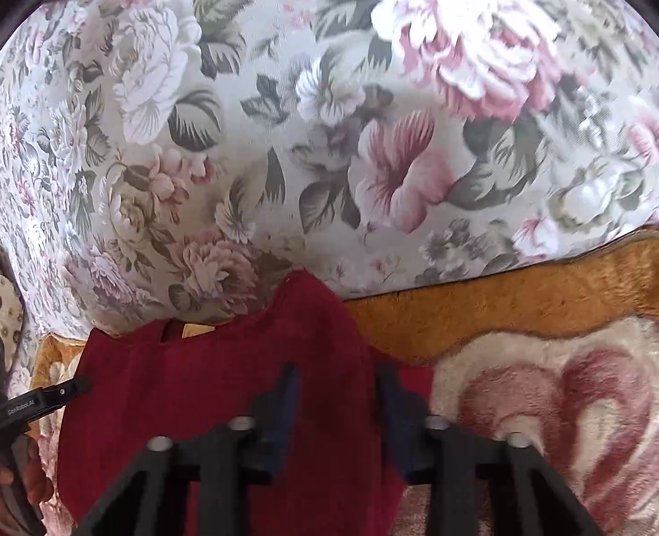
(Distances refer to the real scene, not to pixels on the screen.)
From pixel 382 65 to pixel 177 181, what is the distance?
15.5 cm

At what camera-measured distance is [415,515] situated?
0.298ft

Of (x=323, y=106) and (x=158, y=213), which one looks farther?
(x=158, y=213)

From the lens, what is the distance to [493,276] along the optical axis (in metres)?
0.17

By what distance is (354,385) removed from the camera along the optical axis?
0.11 m

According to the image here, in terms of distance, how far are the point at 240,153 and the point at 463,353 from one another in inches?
7.23

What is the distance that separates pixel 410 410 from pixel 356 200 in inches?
4.67

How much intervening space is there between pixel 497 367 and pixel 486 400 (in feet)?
0.07

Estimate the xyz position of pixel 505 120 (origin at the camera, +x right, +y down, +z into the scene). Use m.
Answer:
(0.096, -0.086, 0.117)

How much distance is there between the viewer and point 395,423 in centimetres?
7.5

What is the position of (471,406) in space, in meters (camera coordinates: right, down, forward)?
(0.077, 0.073, 0.122)

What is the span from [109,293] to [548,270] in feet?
1.40

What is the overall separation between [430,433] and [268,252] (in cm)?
15.6

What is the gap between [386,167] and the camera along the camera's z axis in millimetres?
147

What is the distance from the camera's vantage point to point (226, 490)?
0.148 ft

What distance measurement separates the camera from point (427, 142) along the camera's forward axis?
0.444 feet

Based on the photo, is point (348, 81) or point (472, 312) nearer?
point (348, 81)

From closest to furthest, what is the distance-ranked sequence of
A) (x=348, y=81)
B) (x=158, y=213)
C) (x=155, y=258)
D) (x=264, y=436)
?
1. (x=264, y=436)
2. (x=348, y=81)
3. (x=158, y=213)
4. (x=155, y=258)

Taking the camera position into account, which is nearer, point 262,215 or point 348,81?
point 348,81

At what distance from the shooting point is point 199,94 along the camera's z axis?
5.80 inches

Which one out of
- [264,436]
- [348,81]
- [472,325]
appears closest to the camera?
[264,436]

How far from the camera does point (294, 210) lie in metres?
0.17

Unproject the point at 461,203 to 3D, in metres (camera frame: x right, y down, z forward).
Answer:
(0.077, -0.040, 0.148)
